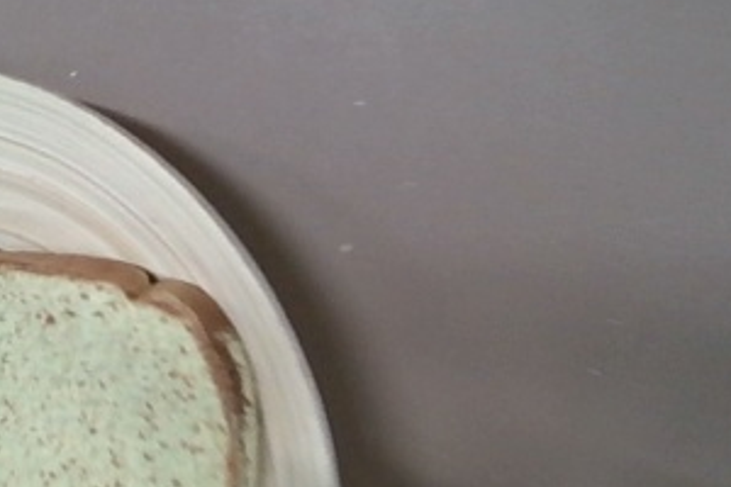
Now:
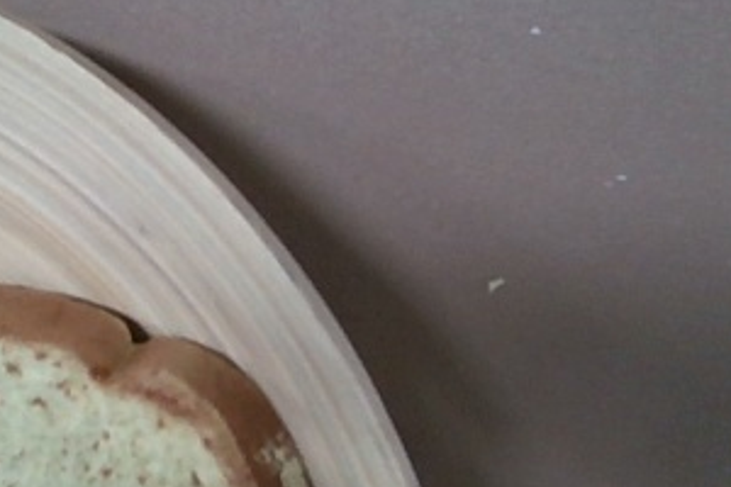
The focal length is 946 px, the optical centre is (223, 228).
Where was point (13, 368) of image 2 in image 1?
[84, 296]
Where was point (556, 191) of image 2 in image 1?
[383, 191]
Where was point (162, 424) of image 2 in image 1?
[164, 320]
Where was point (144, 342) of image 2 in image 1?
[156, 281]
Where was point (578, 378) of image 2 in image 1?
[401, 297]
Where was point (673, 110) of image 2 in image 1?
[441, 144]
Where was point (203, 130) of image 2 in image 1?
[187, 161]
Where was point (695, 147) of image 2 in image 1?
[454, 164]
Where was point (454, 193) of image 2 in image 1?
[328, 194]
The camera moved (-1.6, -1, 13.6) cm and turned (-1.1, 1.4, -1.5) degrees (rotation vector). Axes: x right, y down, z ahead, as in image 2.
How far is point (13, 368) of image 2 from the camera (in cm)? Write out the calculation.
Same point in image 1: (84, 296)
Lens distortion: small
Corrected for the turn = (84, 296) rotated by (1.1, -1.4, 1.5) degrees = (59, 274)
Shift in y = 274 − 368 = -94 px
Pixels from centre = 274 − 228 = 46 px
Depth = (focal length × move down − pixels from centre × move ahead) ÷ shift = (946 × (-1) − 46 × 13.6) ÷ (-94) = (-946 − 625.6) ÷ (-94) = -1571.6 ÷ (-94) = 16.7 cm
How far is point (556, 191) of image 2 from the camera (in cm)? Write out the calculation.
Same point in image 1: (383, 191)
Lens distortion: small
Corrected for the turn = (383, 191) rotated by (1.1, -1.4, 1.5) degrees = (361, 177)
Shift in x = 361 − 556 = -195 px
Pixels from centre = 361 − 223 = 138 px
Depth = (focal length × move right − pixels from centre × move ahead) ÷ shift = (946 × (-1.6) − 138 × 13.6) ÷ (-195) = (-1513.6 − 1876.8) ÷ (-195) = -3390.4 ÷ (-195) = 17.4 cm
